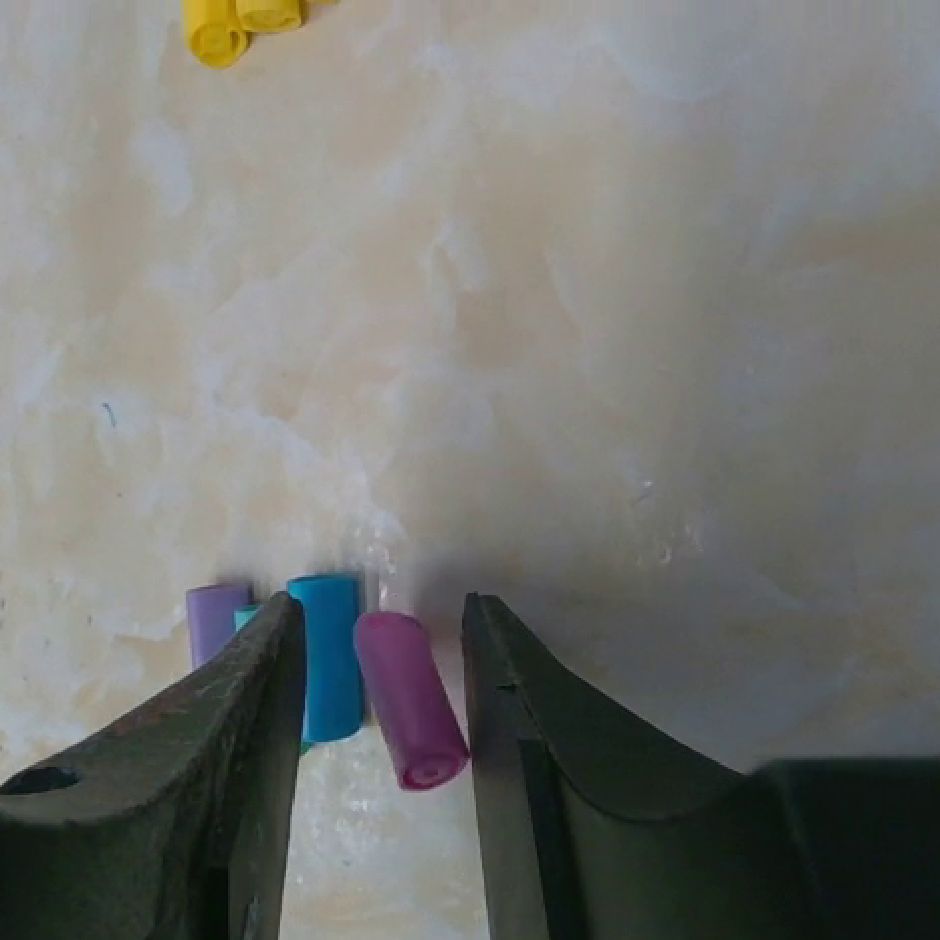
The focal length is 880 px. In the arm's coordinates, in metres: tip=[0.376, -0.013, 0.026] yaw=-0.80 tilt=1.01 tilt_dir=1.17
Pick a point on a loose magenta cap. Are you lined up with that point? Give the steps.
Loose magenta cap: at (410, 696)
Going straight down, the gripper lands at: (395, 609)
Gap right in the image ≈ 0.013 m
Gap up in the image ≈ -0.011 m
Image right, in the arm's axes = (cos(yaw), sin(yaw)) = (cos(-0.80), sin(-0.80)) = (0.697, -0.717)
Image up, in the arm's axes = (-sin(yaw), cos(yaw)) = (0.717, 0.697)
Move = gap right × image right + gap up × image up = 0.013 × (0.697, -0.717) + (-0.011) × (0.717, 0.697) = (0.001, -0.017) m
New position = tip + move = (0.376, -0.013) + (0.001, -0.017) = (0.377, -0.030) m
Length of the move = √(0.001² + (-0.017)²) = 0.017 m
Lined up (within 0.02 m)? 0.017 < 0.02, so yes
